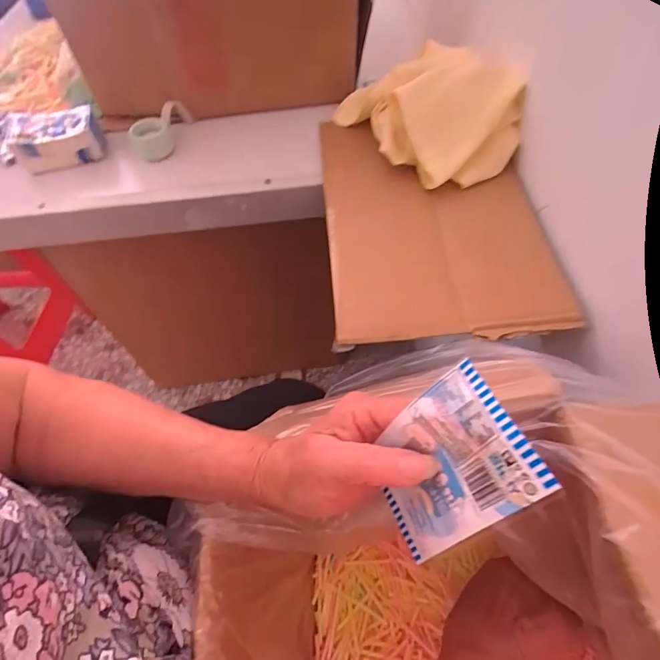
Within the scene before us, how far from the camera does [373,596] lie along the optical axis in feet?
1.326

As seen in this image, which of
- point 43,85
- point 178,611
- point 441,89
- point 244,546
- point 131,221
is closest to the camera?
point 178,611

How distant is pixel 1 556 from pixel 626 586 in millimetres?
285

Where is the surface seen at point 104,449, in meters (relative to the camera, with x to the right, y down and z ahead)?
(-0.152, 0.080, 0.274)

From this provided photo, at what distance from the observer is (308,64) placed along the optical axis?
0.481 meters

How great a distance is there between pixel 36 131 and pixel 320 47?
390mm

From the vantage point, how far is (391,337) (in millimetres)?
395

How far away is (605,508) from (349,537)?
0.181 metres

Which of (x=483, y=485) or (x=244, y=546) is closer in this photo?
(x=483, y=485)

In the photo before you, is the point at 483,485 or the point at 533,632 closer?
the point at 483,485

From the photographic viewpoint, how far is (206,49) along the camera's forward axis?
473 millimetres

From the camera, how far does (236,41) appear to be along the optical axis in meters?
0.439

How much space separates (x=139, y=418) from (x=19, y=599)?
126 millimetres

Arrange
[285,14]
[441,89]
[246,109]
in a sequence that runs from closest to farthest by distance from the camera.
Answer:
[285,14] → [441,89] → [246,109]

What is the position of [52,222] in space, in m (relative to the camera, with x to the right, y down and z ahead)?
(-0.363, -0.140, 0.533)

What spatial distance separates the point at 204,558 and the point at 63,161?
0.543 metres

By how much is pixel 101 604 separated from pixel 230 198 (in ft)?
1.440

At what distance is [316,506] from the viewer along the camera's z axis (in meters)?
0.246

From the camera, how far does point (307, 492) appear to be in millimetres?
229

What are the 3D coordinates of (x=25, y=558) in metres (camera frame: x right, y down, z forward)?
(-0.132, 0.099, 0.176)

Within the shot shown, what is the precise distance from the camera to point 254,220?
55.4cm

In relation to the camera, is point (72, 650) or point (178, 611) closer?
point (72, 650)

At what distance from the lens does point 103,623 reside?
198 millimetres
